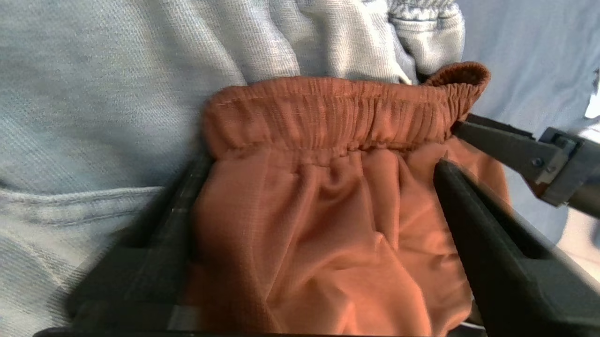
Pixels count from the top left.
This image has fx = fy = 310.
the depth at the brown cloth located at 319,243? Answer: 12.3 cm
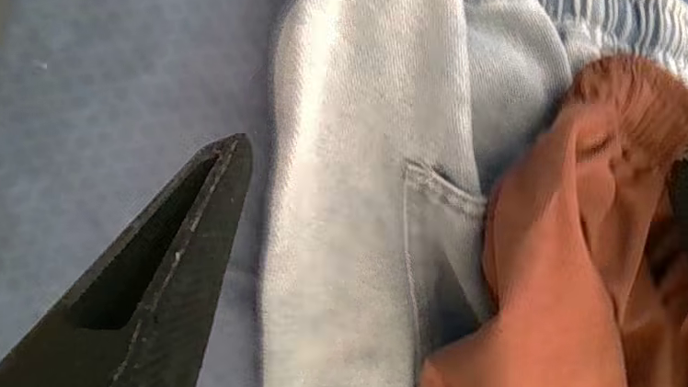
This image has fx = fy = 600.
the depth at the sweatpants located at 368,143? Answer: 24.6 cm
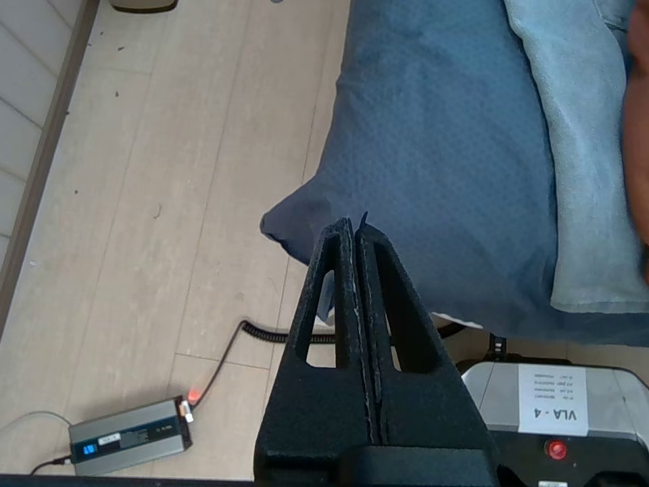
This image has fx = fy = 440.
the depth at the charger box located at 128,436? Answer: 91.1 cm
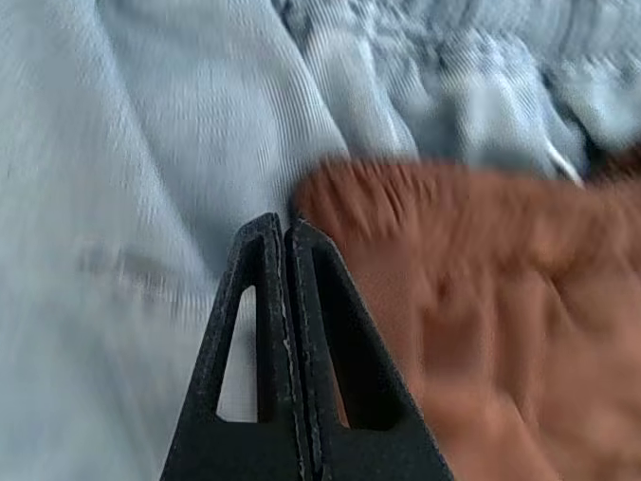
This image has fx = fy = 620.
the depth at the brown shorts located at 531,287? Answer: 24.5 cm
